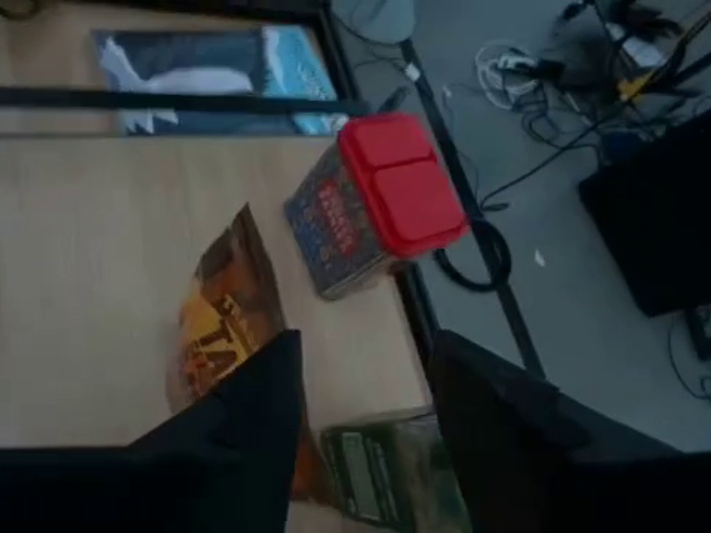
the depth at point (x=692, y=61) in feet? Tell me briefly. Around 7.6 ft.
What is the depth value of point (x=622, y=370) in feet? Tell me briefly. About 6.0 ft from the camera.
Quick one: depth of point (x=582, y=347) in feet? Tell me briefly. That's 5.8 ft.
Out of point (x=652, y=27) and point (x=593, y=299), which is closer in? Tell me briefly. I'd say point (x=593, y=299).
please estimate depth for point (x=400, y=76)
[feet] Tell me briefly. Looks like 6.0 ft.
